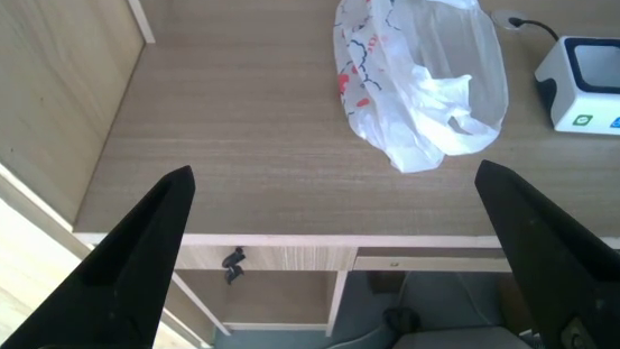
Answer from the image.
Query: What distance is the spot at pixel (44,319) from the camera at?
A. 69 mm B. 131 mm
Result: A. 69 mm
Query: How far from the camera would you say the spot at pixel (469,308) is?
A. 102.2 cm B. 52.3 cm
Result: A. 102.2 cm
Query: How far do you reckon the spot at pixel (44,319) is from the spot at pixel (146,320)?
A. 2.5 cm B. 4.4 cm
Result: A. 2.5 cm
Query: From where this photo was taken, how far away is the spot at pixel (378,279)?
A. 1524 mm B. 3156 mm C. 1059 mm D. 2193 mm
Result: C. 1059 mm
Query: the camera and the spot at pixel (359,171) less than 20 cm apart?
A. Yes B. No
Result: B. No
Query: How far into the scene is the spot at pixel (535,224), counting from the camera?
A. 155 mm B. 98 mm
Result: B. 98 mm
